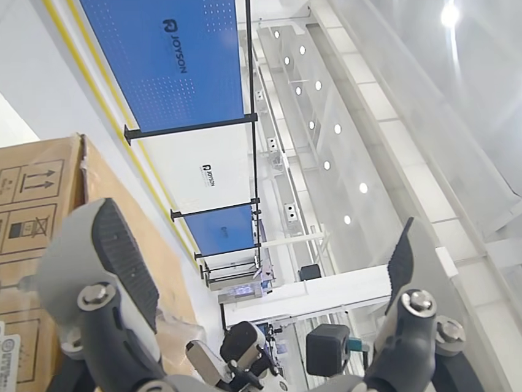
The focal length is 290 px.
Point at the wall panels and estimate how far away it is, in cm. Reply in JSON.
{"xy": [154, 6], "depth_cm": 177.0}
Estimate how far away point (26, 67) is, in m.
1.280
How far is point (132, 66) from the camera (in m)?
2.059
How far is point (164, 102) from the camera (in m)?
2.366
